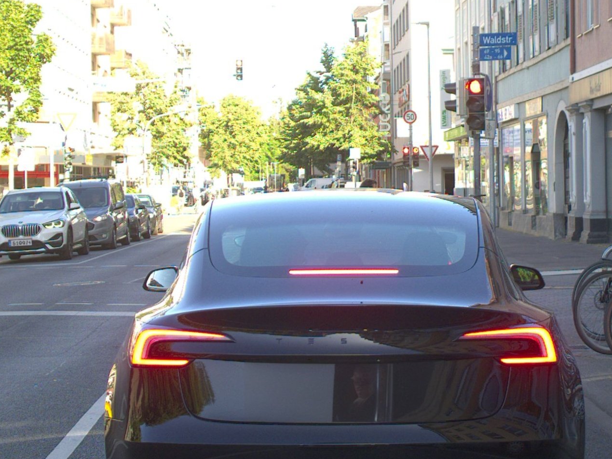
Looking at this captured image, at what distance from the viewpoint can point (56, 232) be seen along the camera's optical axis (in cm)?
3459

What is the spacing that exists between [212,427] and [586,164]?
3415 centimetres

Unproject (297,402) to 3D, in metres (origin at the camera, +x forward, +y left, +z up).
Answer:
(5.74, 0.03, -0.59)

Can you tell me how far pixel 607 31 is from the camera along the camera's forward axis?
121ft

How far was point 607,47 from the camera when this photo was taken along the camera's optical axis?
121 ft

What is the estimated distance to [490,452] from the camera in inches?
224

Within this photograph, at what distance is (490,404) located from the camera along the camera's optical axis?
5.69 m

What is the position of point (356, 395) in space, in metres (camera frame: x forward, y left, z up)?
(5.76, -0.18, -0.57)

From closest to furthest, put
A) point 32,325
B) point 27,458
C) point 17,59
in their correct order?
point 27,458, point 32,325, point 17,59

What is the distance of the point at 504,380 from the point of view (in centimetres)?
573

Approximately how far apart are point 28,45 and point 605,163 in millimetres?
21922

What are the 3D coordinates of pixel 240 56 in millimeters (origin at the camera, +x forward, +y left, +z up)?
(64601, 2543, 6735)

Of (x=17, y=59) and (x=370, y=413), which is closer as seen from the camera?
(x=370, y=413)

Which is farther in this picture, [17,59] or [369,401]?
[17,59]

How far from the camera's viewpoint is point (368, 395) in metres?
5.74

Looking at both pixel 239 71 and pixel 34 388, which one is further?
pixel 239 71

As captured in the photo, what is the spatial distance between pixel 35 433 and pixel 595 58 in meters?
30.2

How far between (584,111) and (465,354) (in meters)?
35.4

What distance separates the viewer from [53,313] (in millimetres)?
18869

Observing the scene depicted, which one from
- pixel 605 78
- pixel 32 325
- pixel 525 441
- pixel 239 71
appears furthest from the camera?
pixel 239 71

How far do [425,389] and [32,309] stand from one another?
14.6 meters

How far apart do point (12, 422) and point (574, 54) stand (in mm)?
33090

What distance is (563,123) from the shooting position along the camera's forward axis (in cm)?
4369
